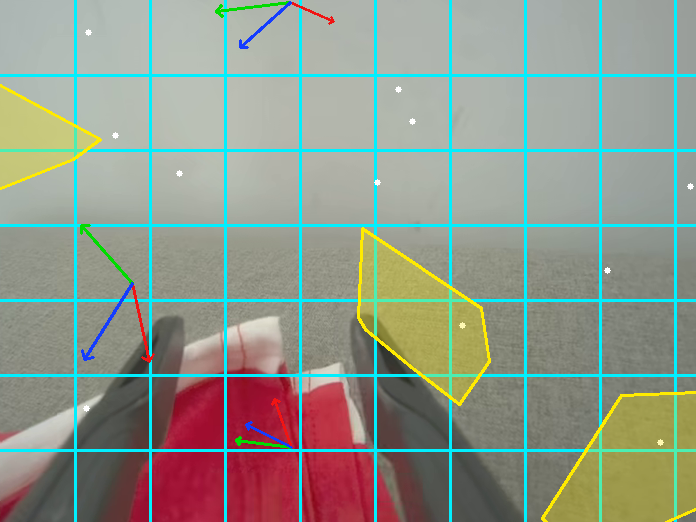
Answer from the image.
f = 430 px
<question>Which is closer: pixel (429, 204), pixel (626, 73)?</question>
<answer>Pixel (626, 73)</answer>
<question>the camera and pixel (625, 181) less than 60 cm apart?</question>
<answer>Yes</answer>
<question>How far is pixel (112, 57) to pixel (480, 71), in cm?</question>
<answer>25.4 cm</answer>
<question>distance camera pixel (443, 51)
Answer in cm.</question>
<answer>26.4 cm</answer>
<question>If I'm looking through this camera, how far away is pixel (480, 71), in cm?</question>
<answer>26.8 cm</answer>
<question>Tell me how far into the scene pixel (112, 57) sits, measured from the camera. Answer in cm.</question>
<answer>30.0 cm</answer>
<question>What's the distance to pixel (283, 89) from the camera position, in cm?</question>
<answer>29.5 cm</answer>
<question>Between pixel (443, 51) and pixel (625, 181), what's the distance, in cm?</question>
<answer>14.0 cm</answer>
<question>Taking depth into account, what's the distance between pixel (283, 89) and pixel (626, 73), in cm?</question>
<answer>19.7 cm</answer>
